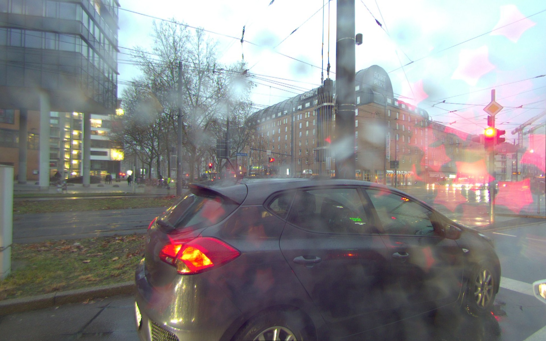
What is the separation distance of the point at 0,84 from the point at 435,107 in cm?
3800

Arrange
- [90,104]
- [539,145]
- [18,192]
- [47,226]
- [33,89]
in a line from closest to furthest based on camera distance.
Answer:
[47,226], [539,145], [18,192], [33,89], [90,104]

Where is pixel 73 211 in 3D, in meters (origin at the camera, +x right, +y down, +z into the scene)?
(-8.24, 1.53, 11.42)

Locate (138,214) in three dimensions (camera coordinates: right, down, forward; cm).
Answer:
(-539, 158, 1101)

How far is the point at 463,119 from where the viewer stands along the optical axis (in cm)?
1051

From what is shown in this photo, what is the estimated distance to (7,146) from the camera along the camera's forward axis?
52688 mm

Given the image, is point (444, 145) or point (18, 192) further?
point (18, 192)

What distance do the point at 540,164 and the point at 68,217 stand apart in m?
16.3

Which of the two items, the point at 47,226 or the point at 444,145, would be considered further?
the point at 444,145

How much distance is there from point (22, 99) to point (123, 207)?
31.8 meters

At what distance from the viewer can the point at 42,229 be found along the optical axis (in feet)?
26.0

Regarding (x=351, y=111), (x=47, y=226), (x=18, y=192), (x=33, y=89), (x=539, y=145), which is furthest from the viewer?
(x=33, y=89)

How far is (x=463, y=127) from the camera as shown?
34.8ft

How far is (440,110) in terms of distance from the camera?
35.7 feet

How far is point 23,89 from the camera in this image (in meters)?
29.4

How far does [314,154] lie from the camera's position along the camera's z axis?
20.9 ft

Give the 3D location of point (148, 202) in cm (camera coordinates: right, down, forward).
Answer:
(-700, 160, 1545)

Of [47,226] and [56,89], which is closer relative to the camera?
[47,226]

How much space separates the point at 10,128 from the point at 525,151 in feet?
241

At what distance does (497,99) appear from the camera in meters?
9.95

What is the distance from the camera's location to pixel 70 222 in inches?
350

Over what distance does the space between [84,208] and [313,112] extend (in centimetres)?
1196

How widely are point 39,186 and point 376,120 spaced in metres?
64.1
